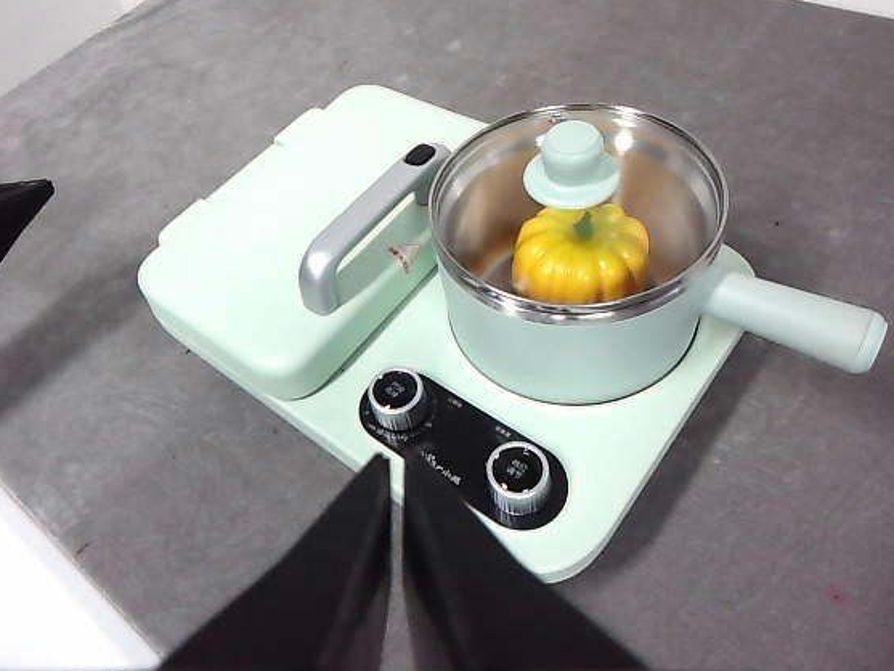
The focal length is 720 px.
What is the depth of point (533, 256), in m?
0.43
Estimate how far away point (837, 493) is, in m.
0.42
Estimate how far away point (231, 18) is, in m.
0.87
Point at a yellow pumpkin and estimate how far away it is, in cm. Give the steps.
Pixel: (578, 256)
Opposite edges: (514, 253), (647, 253)
Apparent size = 647 - 514 = 133 px
True size ~ 7.6 cm
Distance = focal length * true size / apparent size = 720 * 7.6 / 133 = 41.1 cm
